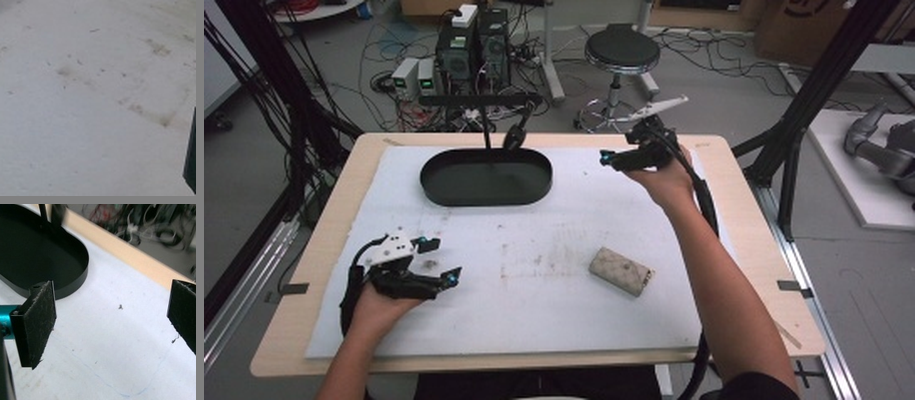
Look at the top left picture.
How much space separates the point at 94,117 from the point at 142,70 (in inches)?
2.34

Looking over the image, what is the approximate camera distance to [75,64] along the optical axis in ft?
0.739

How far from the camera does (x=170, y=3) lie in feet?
1.039

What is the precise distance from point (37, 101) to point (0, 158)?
47 millimetres

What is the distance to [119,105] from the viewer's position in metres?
0.201

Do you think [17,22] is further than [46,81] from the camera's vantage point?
Yes

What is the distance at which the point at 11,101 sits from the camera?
0.619 ft

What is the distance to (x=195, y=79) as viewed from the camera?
232 mm

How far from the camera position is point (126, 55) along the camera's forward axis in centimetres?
24.2

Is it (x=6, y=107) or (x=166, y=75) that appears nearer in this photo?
(x=6, y=107)

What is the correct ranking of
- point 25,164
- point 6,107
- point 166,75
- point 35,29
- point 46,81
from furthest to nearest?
point 35,29 → point 166,75 → point 46,81 → point 6,107 → point 25,164

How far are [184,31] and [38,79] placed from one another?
134 millimetres

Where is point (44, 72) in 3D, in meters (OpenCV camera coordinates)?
(-0.035, -0.017, 0.214)

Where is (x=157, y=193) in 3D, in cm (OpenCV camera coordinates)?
(2.7, 4.5, 15.7)

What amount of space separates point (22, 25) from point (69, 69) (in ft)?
0.215

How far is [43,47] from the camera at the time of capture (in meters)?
0.236

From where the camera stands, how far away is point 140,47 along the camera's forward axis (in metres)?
0.253

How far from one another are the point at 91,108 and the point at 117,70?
44 millimetres

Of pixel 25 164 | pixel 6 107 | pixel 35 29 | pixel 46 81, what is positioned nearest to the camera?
pixel 25 164

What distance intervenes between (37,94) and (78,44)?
6.4cm

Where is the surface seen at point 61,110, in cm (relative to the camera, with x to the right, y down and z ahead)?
(-2.1, 0.7, 19.0)

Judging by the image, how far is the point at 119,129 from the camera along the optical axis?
185mm

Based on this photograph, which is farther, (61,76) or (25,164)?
(61,76)
